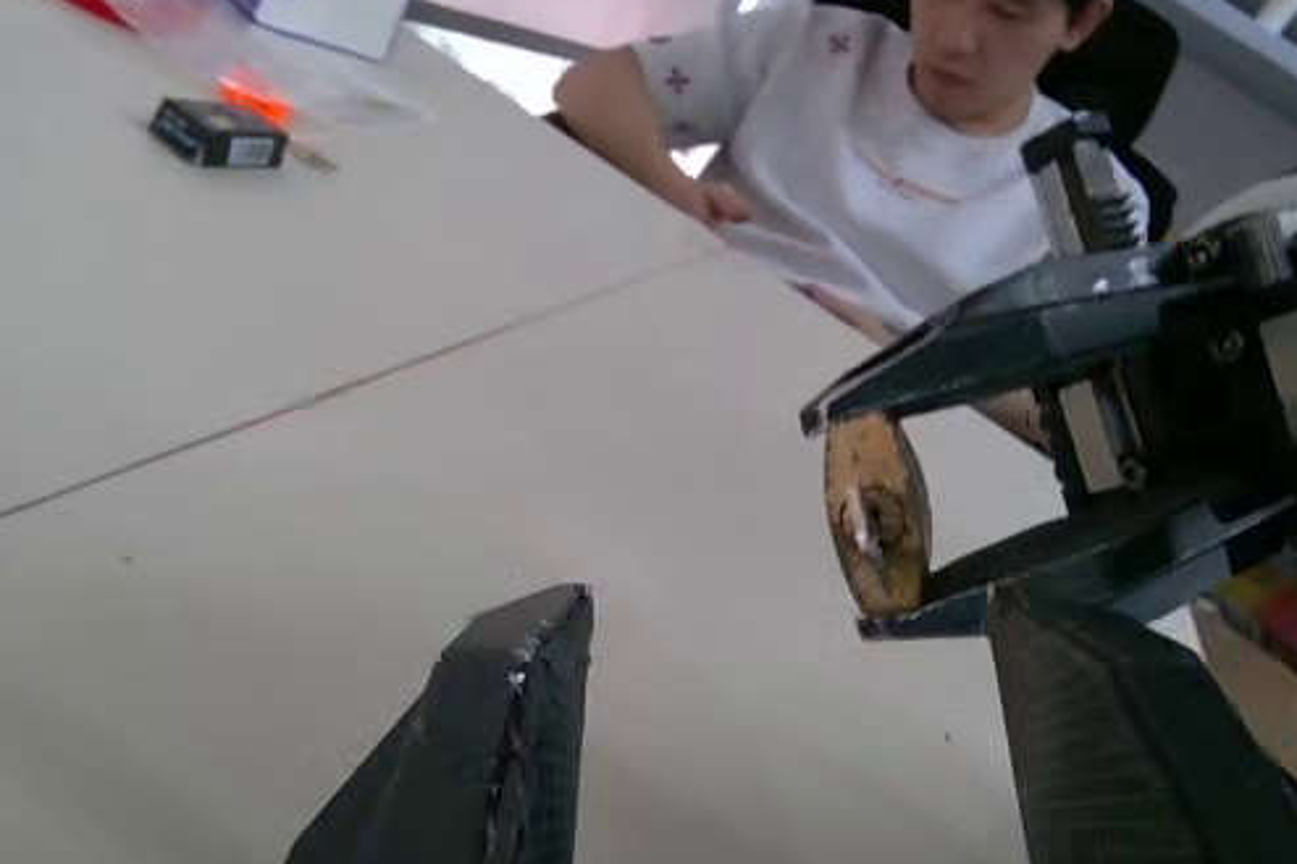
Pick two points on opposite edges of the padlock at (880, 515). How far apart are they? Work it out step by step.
Actual span ≈ 1.2 cm
Edges: (830, 523), (927, 509)
Apparent span = √((927 - 830)² + (523 - 509)²) = 98 px
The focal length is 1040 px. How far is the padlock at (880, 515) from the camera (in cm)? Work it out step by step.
Depth = focal length · actual span / apparent span = 1040 · 1.2 / 98 = 12.7 cm
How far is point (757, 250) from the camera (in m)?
0.946
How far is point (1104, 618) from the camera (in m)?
0.086
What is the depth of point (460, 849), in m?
0.061
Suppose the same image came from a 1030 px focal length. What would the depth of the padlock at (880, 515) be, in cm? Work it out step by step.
Depth = focal length · actual span / apparent span = 1030 · 1.2 / 98 = 12.6 cm
